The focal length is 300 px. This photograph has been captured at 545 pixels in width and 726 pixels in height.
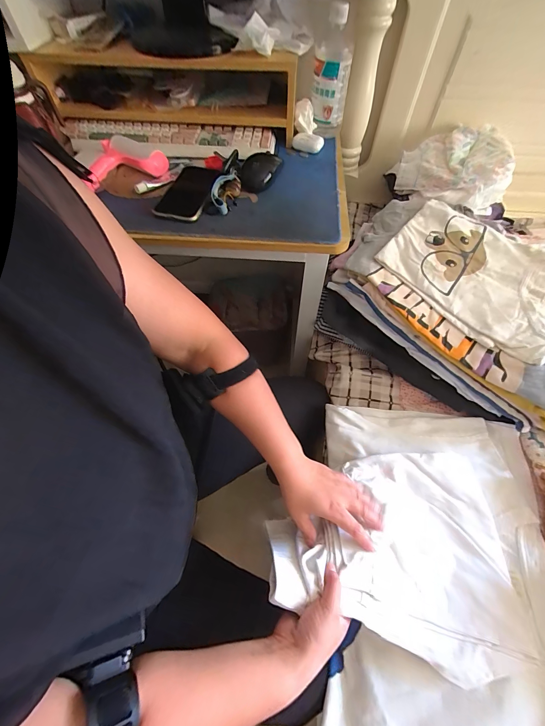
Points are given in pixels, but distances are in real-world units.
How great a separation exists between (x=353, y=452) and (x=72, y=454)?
0.426 metres

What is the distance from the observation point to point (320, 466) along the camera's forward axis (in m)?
0.422

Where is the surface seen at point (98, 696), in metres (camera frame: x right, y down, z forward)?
(-0.134, 0.257, 0.229)

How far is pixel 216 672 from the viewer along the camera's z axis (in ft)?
0.901

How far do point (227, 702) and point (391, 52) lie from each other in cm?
94.2

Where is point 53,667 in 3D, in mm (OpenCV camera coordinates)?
(-162, 226, 220)

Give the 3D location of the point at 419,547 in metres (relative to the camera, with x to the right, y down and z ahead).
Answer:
(0.211, 0.265, 0.427)

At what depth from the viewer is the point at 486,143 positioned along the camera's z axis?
0.623 metres

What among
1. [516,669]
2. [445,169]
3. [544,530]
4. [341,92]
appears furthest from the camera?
[445,169]

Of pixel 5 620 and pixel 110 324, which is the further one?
pixel 110 324

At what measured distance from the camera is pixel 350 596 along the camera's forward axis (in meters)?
0.360

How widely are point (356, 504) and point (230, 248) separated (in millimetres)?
417

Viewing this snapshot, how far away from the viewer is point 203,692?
0.257m

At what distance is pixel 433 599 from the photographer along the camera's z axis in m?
0.394

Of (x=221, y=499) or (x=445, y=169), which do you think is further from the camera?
(x=221, y=499)

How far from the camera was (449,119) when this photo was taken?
67.0 cm

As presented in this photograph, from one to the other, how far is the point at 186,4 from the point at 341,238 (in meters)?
0.464

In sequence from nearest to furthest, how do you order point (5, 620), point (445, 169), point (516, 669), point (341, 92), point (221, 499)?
point (5, 620)
point (516, 669)
point (341, 92)
point (445, 169)
point (221, 499)

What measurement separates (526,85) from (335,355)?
67.4cm

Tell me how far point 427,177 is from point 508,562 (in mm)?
697

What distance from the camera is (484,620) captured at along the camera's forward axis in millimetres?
382

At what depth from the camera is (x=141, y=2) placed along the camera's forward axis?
1.663 ft

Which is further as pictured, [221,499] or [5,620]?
[221,499]
